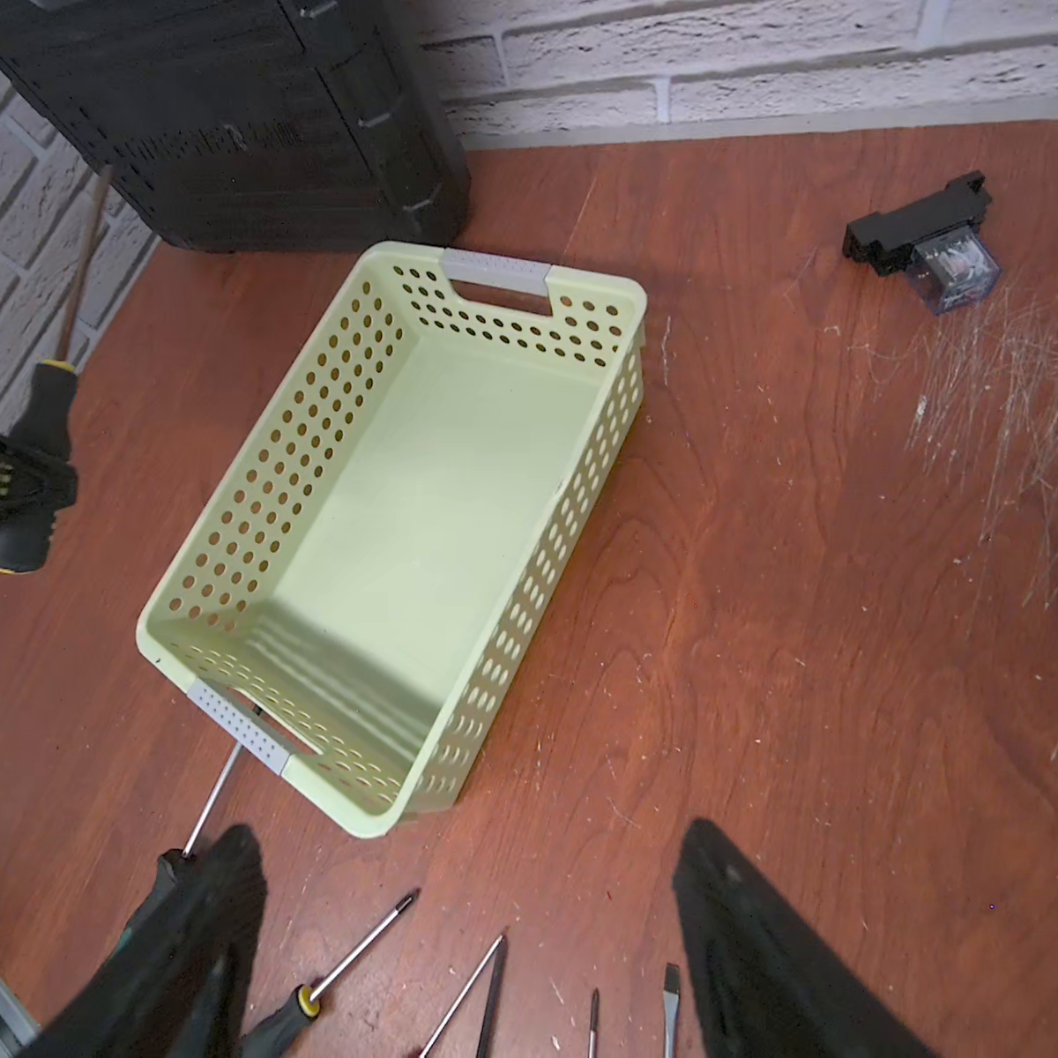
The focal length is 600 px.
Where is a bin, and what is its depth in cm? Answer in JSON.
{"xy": [415, 512], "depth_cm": 42.1}
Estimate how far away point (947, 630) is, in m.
0.28
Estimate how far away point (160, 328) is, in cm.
64.0
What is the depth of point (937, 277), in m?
0.33
